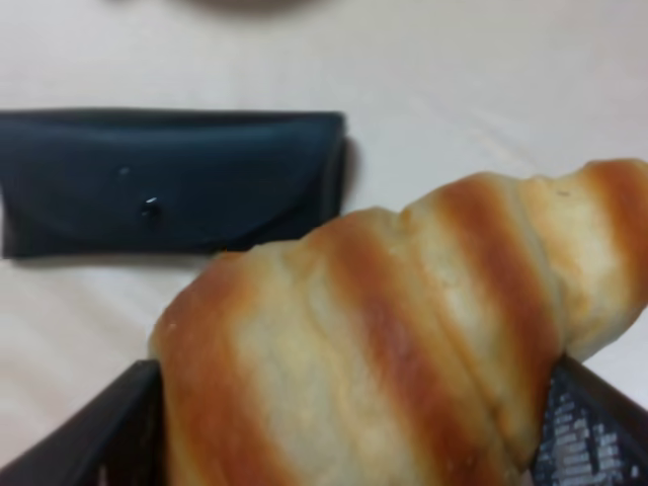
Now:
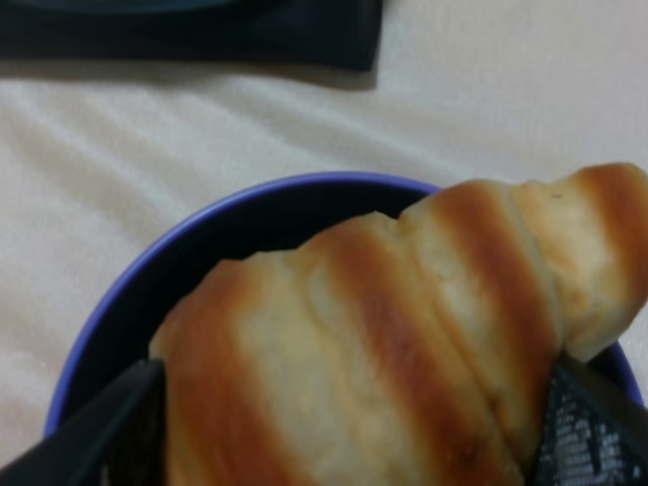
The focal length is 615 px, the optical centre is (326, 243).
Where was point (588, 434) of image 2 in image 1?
on the gripper
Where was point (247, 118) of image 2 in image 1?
hidden
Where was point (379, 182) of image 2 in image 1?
hidden
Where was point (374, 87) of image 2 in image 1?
hidden
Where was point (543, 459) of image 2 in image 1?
on the gripper
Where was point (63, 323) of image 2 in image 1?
hidden
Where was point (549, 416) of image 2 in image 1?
on the gripper
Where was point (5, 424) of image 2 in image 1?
out of view
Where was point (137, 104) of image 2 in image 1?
[171, 290]
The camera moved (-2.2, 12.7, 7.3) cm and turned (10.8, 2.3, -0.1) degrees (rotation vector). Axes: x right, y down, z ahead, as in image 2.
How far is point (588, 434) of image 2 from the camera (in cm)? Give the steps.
Same point in image 1: it moves with the camera, so can't triangulate
Depth by eye ~ 9.2 cm
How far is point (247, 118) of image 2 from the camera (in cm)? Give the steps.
Same point in image 1: hidden, so can't triangulate
Depth by eye ~ 21.5 cm
